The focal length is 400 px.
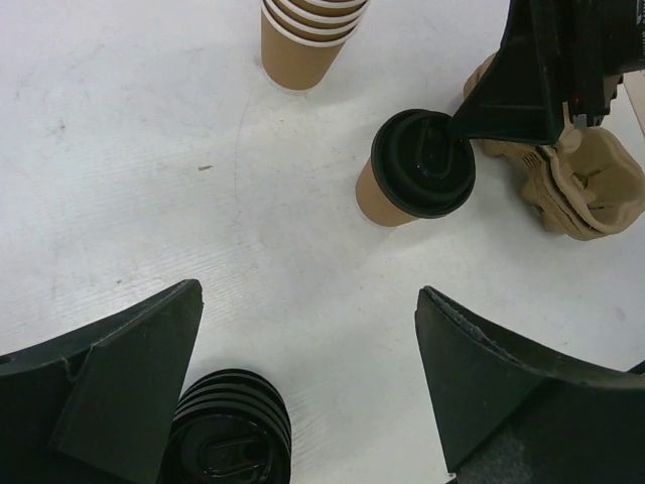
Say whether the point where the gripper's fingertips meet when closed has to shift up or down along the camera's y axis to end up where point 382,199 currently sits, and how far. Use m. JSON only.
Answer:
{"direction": "up", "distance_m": 0.056}

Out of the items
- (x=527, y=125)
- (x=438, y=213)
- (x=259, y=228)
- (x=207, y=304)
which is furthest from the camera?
(x=259, y=228)

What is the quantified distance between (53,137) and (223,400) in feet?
0.870

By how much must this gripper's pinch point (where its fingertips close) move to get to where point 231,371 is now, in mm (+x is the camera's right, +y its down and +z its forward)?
(-65, 80, 159)

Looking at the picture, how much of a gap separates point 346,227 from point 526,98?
7.46 inches

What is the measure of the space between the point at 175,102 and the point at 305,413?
30.5cm

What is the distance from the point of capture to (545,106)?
22.7cm

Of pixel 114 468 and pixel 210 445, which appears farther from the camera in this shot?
pixel 210 445

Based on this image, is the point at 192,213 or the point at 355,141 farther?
the point at 355,141

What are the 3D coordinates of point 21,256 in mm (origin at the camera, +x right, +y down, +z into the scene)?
(-236, 8, 309)

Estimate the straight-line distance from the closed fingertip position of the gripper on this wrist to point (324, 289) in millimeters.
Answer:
217

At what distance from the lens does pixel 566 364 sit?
77 mm

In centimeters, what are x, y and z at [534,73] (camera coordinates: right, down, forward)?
(12.6, -10.2, 23.0)

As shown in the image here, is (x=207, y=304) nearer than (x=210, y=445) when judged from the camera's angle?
No

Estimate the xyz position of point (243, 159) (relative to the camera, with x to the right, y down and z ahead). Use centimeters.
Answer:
(-7.2, -8.1, 37.3)

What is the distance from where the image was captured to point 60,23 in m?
0.357

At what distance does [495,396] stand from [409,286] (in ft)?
1.024

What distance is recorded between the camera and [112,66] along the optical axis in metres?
0.360

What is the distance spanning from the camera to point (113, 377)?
0.088m

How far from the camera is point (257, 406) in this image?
0.856 feet

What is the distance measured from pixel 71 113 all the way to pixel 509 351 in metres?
0.390

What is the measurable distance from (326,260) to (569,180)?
287 mm

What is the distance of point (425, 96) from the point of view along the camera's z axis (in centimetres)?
44.1

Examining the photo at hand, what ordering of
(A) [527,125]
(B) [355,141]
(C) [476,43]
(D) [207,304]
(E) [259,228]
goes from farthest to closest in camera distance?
(C) [476,43] > (B) [355,141] > (E) [259,228] > (D) [207,304] > (A) [527,125]

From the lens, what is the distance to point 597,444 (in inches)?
2.13

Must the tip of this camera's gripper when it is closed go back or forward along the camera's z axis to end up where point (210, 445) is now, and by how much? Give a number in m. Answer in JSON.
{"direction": "forward", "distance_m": 0.112}

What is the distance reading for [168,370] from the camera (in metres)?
0.118
